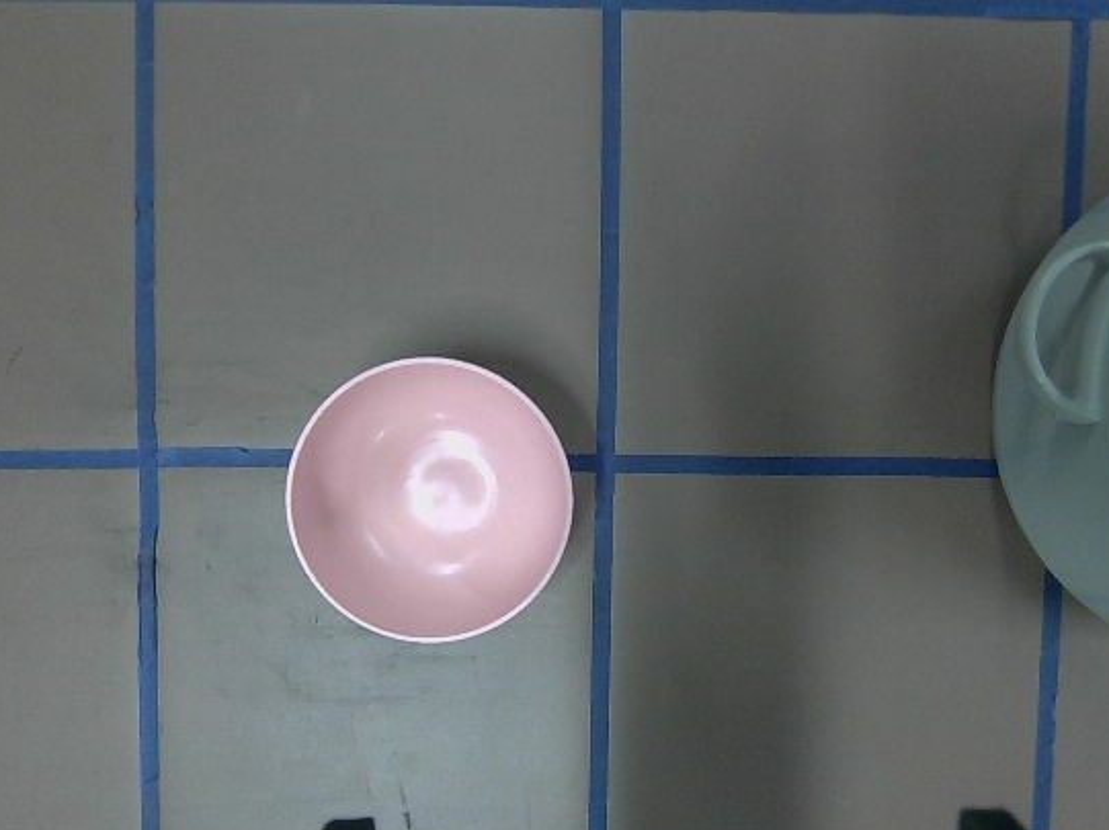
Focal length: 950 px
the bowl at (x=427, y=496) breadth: 13.5 cm
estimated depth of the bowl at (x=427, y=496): 49.5 cm
